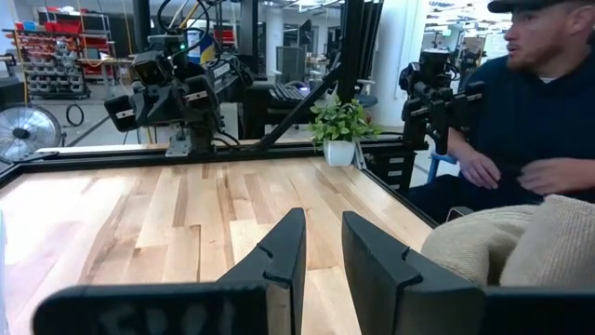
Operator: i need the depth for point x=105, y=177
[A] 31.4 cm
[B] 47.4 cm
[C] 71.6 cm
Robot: B
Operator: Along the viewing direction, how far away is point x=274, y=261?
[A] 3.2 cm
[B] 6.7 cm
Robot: B
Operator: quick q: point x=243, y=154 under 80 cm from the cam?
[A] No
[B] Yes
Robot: B
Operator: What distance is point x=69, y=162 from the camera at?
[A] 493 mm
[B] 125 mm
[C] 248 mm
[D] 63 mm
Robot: A
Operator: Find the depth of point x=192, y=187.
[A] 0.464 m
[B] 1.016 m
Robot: A
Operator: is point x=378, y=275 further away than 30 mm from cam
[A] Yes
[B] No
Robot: A
